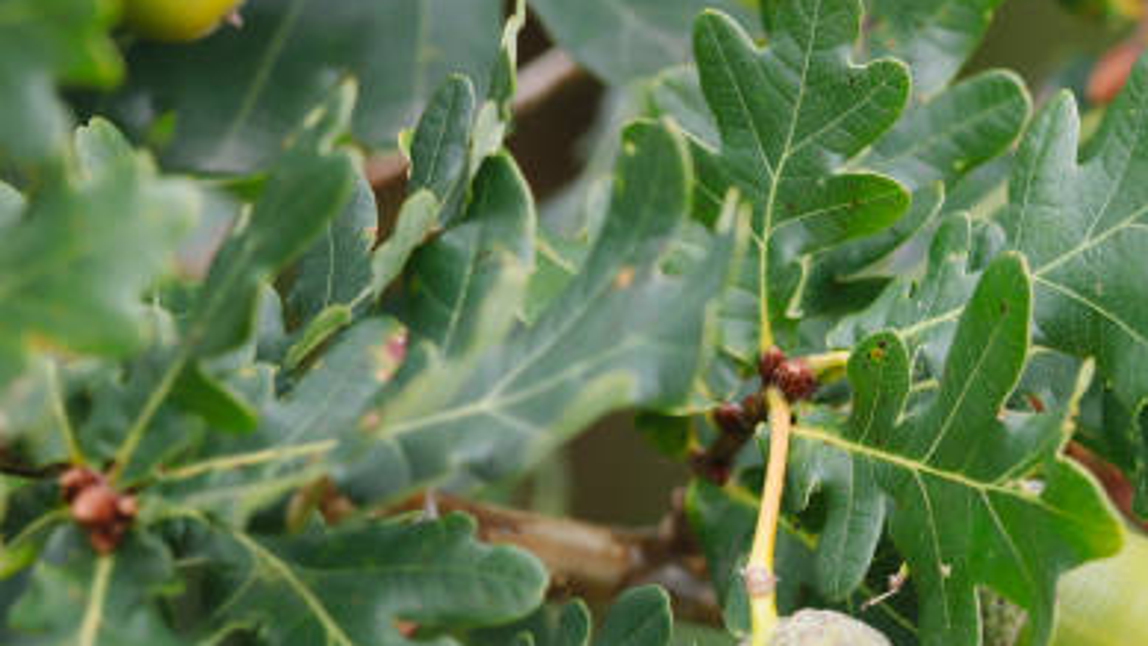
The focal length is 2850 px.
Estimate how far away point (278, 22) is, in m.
0.32
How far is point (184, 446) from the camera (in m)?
0.22
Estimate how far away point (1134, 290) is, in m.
0.24
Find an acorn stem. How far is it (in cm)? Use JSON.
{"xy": [768, 526], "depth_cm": 23.6}
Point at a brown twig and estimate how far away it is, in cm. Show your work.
Position in the image: (597, 553)
Endpoints: (391, 508), (709, 585)
Span in pixels = √((709 - 391)² + (585 - 508)²) = 327 px
Actual span ≈ 3.4 cm
Distance = focal length × actual span / span in pixels = 2850 × 3.4 / 327 = 29.6 cm
